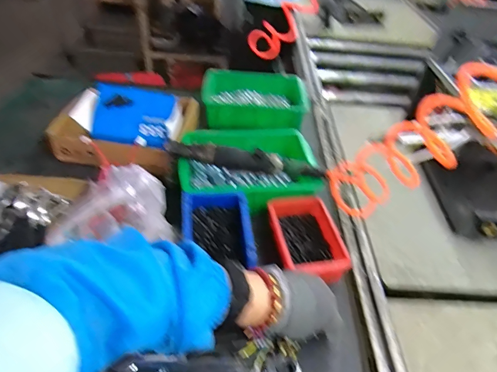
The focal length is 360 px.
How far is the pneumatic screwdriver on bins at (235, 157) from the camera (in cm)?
64.6
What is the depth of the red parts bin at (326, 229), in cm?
59.9
